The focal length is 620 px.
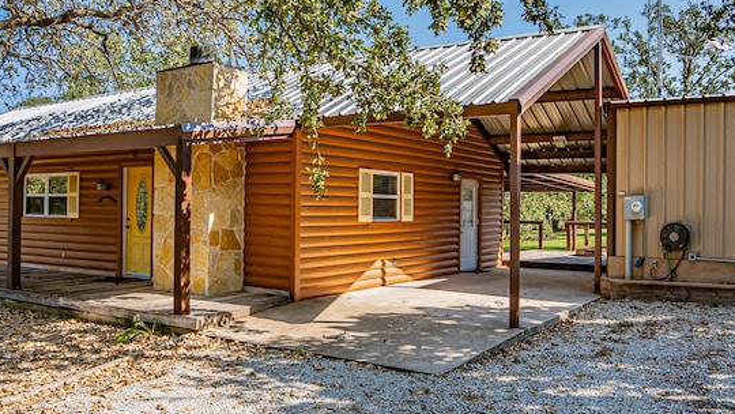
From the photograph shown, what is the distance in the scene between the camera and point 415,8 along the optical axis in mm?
5135

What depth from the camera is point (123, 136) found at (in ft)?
24.7

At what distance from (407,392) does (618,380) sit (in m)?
1.70

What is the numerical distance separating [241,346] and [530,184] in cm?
1144

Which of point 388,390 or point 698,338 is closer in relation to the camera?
point 388,390

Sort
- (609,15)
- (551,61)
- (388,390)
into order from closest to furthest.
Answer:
(388,390)
(551,61)
(609,15)

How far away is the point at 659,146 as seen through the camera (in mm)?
8225

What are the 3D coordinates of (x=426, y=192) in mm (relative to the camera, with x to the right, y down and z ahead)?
(1063, -246, 10485)

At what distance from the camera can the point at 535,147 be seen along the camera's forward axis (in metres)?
12.3

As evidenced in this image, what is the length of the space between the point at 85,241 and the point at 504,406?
845cm

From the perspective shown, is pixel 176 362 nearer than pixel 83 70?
Yes

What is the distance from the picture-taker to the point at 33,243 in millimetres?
11647

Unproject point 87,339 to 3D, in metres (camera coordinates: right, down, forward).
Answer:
(-2.81, 1.35, 6.76)

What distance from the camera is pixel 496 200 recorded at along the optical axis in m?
12.6

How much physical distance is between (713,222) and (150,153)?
8012mm

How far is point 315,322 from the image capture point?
23.1ft

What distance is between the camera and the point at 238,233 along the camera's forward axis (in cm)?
865

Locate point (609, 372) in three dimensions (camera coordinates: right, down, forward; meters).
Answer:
(2.04, 1.39, 4.99)

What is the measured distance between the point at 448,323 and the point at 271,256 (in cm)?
277

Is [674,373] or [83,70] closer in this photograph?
[674,373]

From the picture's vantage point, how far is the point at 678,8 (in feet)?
73.9

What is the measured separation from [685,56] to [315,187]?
70.1 feet

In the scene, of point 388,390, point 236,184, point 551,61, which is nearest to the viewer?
point 388,390
